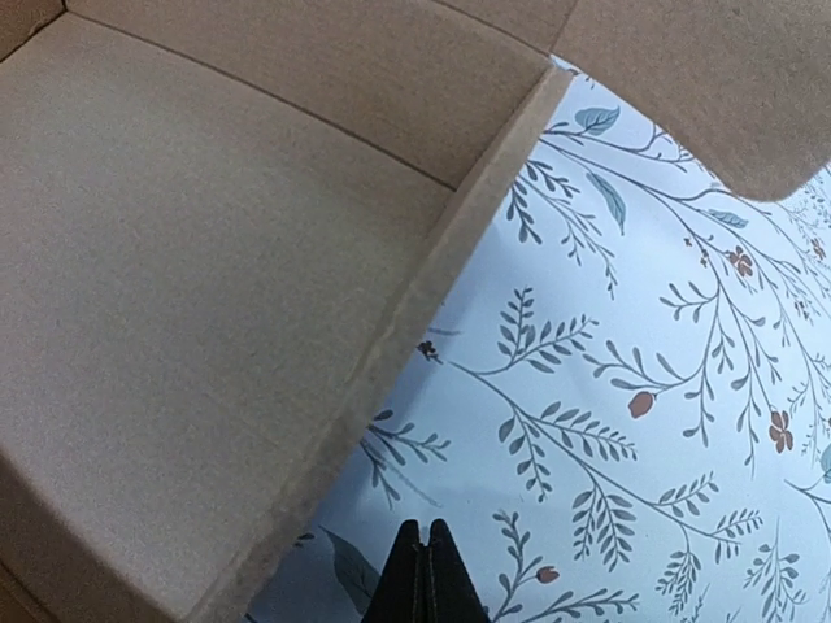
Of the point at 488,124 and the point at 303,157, the point at 488,124 is higher.
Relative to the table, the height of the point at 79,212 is 0.0 cm.
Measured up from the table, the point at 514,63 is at 5.5 cm.
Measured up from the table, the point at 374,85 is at 2.6 cm.
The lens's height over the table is 11.6 cm.
